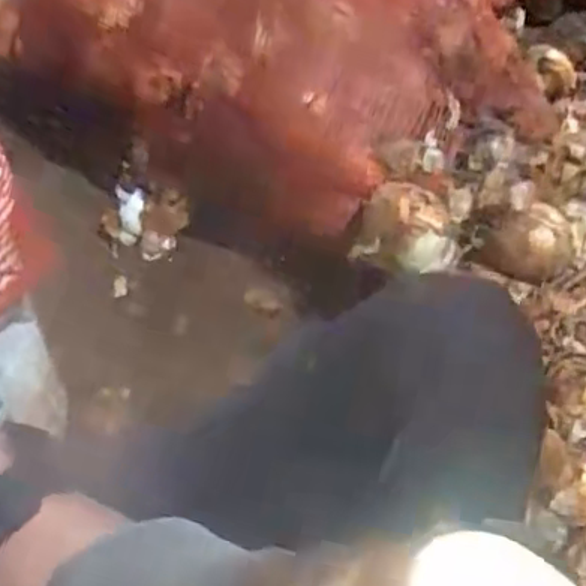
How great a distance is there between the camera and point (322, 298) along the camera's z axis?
0.962 meters

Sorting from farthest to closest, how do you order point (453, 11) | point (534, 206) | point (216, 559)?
point (453, 11) > point (534, 206) > point (216, 559)

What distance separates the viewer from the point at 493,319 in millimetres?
879

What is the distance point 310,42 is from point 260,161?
0.454 ft

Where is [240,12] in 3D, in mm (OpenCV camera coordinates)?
(-53, -298, 946)

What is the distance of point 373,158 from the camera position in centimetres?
89.2

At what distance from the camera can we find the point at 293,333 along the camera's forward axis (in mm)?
953

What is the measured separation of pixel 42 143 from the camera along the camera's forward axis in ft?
3.665

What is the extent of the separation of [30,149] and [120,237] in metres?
0.178

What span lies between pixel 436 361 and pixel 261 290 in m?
0.221

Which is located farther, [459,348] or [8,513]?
[459,348]

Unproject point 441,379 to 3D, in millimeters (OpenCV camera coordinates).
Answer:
(160, 94, 895)

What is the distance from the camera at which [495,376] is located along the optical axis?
0.873m

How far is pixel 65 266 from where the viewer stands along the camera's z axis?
1052 millimetres

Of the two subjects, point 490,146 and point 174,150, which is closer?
point 490,146

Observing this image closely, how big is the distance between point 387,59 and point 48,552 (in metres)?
0.736

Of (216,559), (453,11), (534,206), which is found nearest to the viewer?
(216,559)

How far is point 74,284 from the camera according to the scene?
103.3 cm

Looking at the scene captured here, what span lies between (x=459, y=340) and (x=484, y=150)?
0.690ft

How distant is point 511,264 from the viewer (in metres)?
0.863

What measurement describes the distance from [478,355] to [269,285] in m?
0.256

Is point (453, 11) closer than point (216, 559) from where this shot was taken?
No

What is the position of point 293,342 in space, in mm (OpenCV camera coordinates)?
(2, 56, 948)
